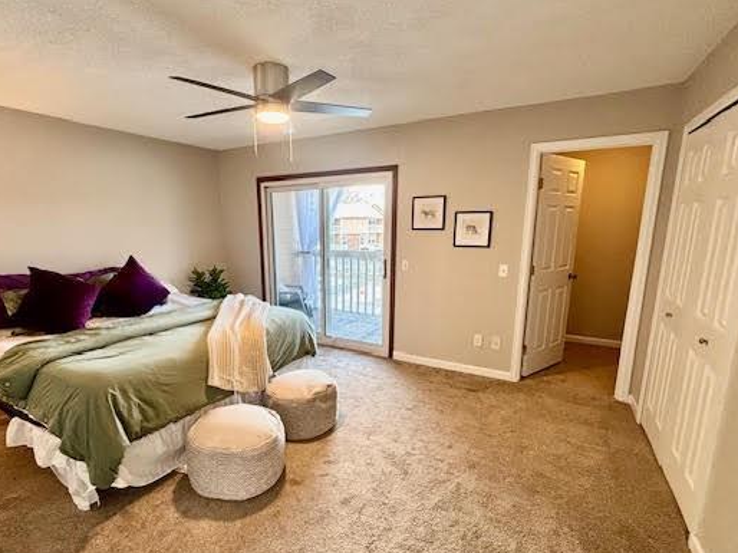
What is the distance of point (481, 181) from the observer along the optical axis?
3.58 meters

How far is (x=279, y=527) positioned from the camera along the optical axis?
177 cm

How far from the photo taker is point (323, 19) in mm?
1859

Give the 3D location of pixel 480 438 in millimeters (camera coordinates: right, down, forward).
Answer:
(756, 1134, 2649)

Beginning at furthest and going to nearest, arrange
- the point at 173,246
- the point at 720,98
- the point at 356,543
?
the point at 173,246, the point at 720,98, the point at 356,543

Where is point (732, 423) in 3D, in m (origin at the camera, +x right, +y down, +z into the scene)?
(1.46, 0.60, 1.64)

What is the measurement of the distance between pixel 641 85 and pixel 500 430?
2638mm

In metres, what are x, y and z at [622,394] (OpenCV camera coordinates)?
(2.07, 0.98, 3.27)

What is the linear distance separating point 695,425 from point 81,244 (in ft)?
15.6

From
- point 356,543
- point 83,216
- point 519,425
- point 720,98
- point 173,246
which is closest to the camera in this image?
point 356,543

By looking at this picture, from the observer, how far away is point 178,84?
2574 mm

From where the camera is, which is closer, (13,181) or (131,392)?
(131,392)

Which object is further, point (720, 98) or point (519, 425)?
point (519, 425)

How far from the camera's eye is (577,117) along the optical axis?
3.19 metres

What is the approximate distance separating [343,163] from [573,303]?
3238 mm

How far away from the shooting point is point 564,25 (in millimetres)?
2029

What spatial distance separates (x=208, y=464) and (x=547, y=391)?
112 inches

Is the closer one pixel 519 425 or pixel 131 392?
pixel 131 392

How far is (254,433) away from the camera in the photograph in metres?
1.97

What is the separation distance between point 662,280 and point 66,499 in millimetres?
4022

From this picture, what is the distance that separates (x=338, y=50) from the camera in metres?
2.19

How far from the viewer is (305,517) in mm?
1846

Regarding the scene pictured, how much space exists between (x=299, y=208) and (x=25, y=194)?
8.57 ft
